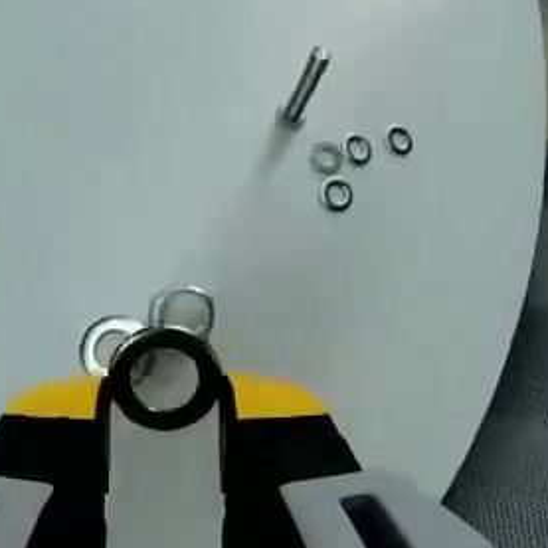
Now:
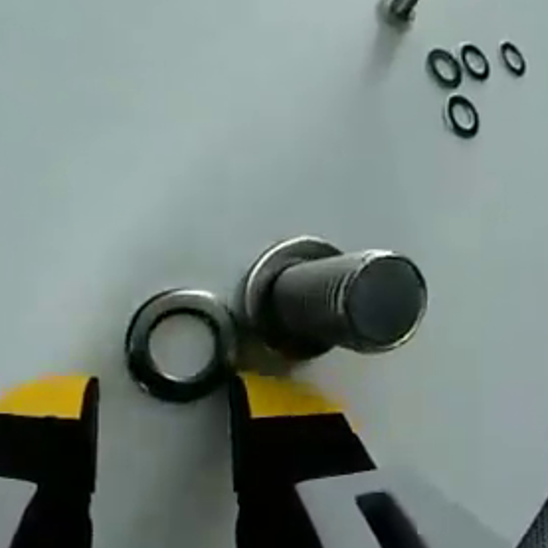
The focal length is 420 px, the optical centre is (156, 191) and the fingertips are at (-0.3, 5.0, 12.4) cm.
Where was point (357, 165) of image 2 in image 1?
[240, 236]
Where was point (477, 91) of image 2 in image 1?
[355, 174]
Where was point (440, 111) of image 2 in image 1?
[316, 194]
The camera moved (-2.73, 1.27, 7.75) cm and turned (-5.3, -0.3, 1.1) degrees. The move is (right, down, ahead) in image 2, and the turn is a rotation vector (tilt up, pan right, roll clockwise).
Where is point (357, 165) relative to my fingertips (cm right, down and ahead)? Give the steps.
Match in image 1: (240, 236)
Lens distortion: too large to triangulate
Depth ≈ 14.0 cm
Right of the camera ≈ 7.3 cm
Down from the camera ≈ -0.9 cm
From the fingertips = (right, down, depth) - fingertips = (7.3, -0.9, 14.0) - (-0.3, 5.0, 12.4) = (7.6, -5.9, 1.6) cm
Between the fingers? no
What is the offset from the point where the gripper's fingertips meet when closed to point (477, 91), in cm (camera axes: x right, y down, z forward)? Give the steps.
Match in image 1: (355, 174)
Lens distortion: too large to triangulate
Depth ≈ 14.5 cm
Right of the camera ≈ 14.5 cm
Down from the camera ≈ -4.5 cm
From the fingertips = (right, down, depth) - fingertips = (14.5, -4.5, 14.5) - (-0.3, 5.0, 12.4) = (14.8, -9.5, 2.1) cm
Between the fingers? no
